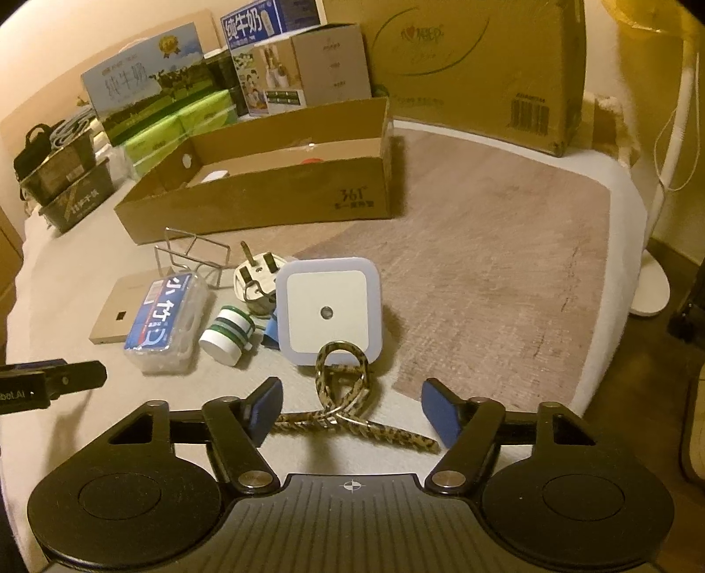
pixel (597, 225) z distance from camera:
0.254 m
pixel (515, 46) depth:
0.276 m
camera range to pixel (454, 82):
0.376 m
nearest pick (pixel (484, 232), pixel (328, 84)):
Pixel (484, 232)
pixel (124, 489) z-depth:
0.045 m
range to pixel (459, 292):
0.236 m
